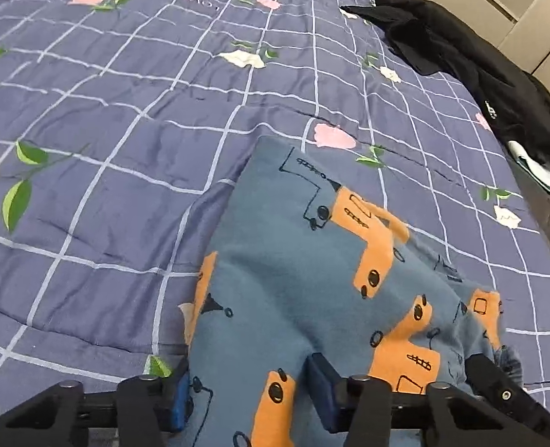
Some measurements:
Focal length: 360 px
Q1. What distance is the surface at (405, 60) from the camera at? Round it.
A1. 59 cm

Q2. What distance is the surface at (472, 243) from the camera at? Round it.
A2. 31 cm

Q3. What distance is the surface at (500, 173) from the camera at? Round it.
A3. 43 cm

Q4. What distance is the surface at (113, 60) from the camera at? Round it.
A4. 29 cm

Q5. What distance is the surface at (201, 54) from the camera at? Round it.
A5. 34 cm

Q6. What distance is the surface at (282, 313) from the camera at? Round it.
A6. 15 cm

